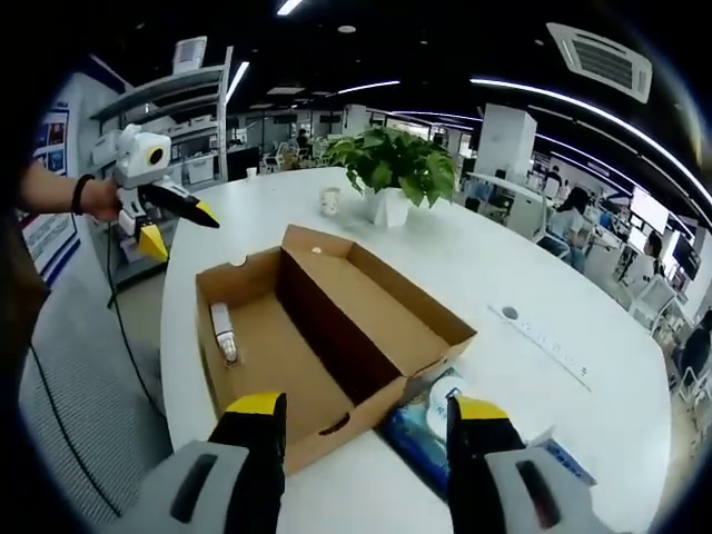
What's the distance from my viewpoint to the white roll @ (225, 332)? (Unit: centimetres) roughly 28.2 centimetres
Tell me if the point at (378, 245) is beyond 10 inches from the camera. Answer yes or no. yes
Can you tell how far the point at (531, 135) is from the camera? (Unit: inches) roughly 135.5 inches
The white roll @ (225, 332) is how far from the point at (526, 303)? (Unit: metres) roughly 0.588 metres
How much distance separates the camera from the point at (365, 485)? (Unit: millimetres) roughly 174 millimetres
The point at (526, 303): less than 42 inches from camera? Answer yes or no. yes
